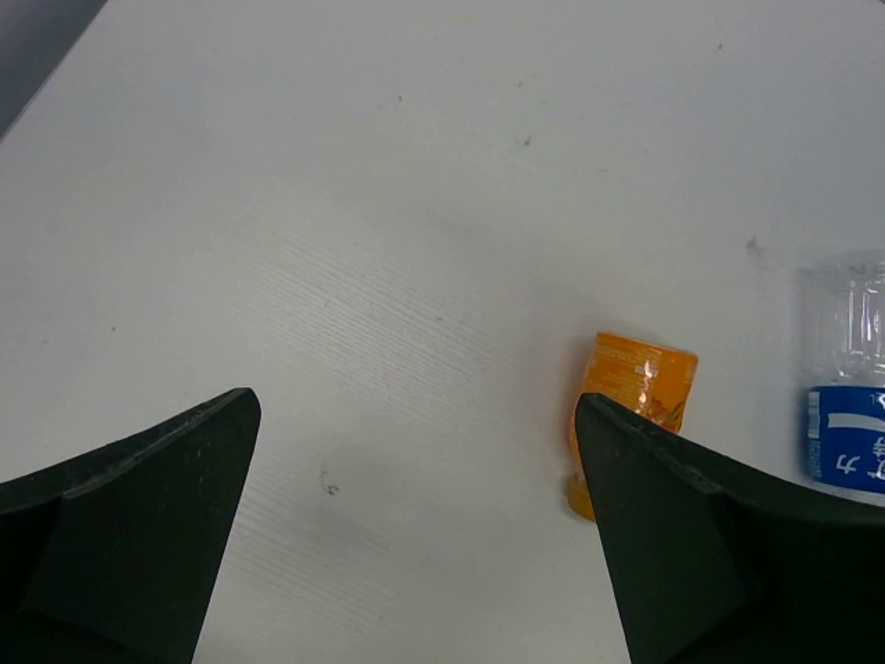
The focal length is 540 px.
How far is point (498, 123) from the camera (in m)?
0.38
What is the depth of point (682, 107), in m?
0.40
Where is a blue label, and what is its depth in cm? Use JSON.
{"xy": [846, 415], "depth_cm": 35.3}
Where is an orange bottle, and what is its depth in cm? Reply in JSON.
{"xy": [646, 376], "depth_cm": 30.8}
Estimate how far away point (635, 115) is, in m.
0.40
